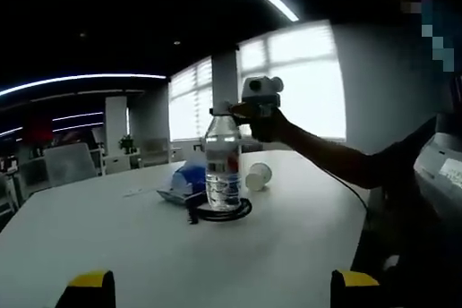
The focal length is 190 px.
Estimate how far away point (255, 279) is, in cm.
18.9
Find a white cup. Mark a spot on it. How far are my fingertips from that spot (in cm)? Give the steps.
Where the fingertips would meet: pixel (225, 256), depth ≈ 12.4 cm
White cup: pixel (260, 175), depth ≈ 52.8 cm
Forward = object depth - fingertip depth = 52.8 - 12.4 = 40.4 cm
Right of the fingertips ≈ 8.9 cm
Down from the fingertips ≈ -7.4 cm
Distance = √(forward² + right² + down²) = √(40.4² + 8.9² + (-7.4)²) = 42.0 cm
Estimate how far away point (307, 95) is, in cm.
220.4
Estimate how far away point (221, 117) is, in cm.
27.7
